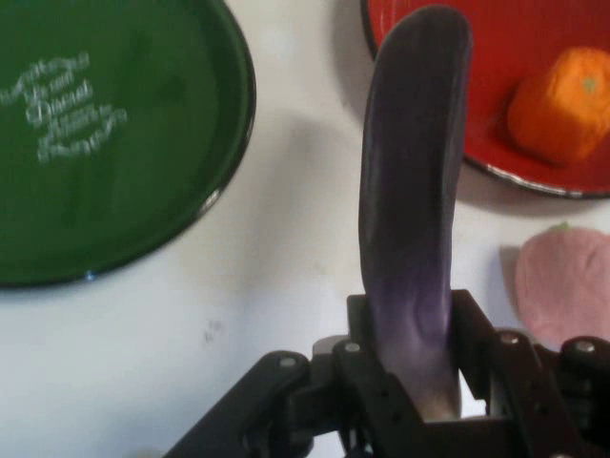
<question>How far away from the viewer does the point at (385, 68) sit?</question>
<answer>approximately 18.6 cm</answer>
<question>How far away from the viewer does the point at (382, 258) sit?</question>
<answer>approximately 18.0 cm</answer>
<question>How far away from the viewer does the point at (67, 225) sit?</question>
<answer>approximately 30.5 cm</answer>
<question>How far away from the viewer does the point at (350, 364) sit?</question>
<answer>approximately 12.5 cm</answer>
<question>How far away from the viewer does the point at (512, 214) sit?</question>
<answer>approximately 35.5 cm</answer>
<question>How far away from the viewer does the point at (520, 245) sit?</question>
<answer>approximately 34.9 cm</answer>
